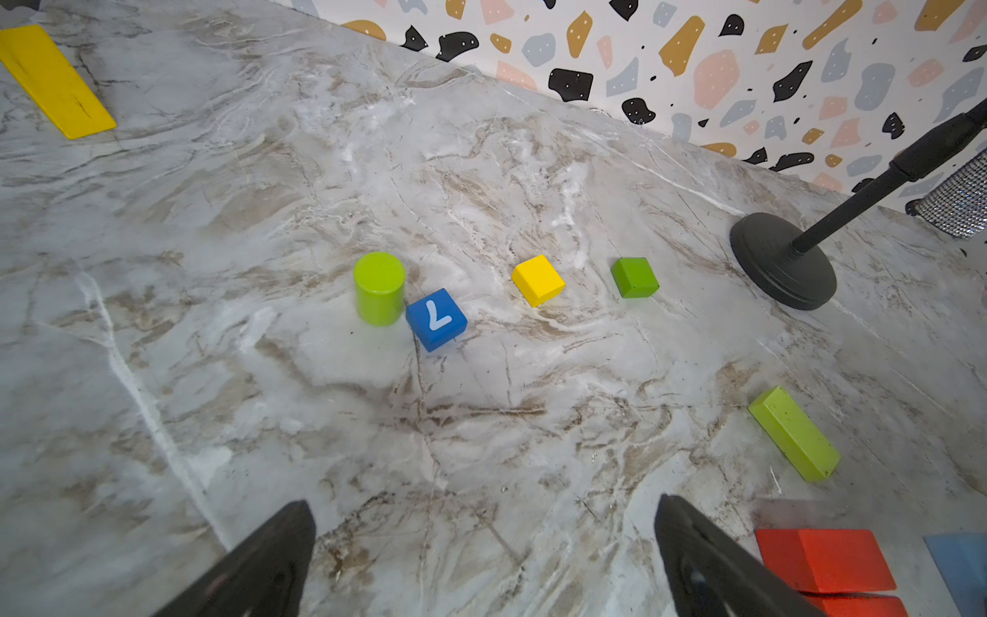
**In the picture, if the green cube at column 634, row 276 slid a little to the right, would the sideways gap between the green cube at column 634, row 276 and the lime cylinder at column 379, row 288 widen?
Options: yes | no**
yes

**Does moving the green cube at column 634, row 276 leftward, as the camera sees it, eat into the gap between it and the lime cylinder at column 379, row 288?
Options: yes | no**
yes

